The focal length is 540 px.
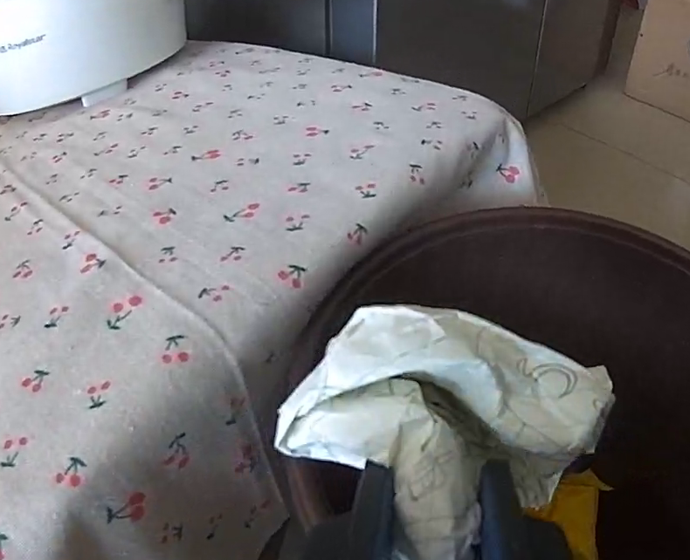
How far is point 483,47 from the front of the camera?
674mm

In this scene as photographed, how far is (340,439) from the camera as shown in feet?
0.373

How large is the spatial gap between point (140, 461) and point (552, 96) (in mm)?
993

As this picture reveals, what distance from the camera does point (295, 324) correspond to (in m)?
0.218

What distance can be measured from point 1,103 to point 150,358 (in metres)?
0.367

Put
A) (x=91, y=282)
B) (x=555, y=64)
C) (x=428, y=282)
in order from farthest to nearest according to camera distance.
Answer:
(x=555, y=64) → (x=428, y=282) → (x=91, y=282)

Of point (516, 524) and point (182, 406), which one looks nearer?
point (516, 524)

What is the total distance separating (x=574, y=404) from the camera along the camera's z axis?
10.9cm

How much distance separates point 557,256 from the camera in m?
0.302

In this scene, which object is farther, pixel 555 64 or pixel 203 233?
pixel 555 64

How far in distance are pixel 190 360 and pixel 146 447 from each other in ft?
0.115

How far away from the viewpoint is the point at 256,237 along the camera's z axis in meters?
0.236

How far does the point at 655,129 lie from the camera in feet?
3.258

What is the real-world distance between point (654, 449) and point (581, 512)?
0.242 ft

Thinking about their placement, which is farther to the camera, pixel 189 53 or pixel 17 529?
pixel 189 53

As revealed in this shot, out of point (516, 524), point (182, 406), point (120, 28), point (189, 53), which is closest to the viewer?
point (516, 524)

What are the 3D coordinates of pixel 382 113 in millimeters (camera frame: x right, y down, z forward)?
(22, -107, 332)

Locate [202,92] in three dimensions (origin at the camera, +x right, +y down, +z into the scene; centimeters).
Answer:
(-11.5, -14.8, 39.6)

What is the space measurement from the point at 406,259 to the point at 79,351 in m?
0.162

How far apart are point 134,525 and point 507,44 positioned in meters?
0.768

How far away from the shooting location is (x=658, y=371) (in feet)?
0.980

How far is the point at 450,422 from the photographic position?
4.35 inches

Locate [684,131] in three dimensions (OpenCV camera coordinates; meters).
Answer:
(0.740, -0.361, 1.002)
